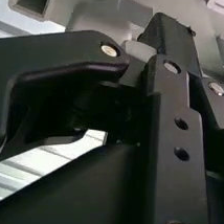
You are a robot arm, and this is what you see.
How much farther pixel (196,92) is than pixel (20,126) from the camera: 0.9 inches.
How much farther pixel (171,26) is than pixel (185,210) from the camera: 3.3 inches.
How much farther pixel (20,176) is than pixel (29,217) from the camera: 15.8 inches.
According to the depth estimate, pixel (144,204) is 2.8 inches from the camera.
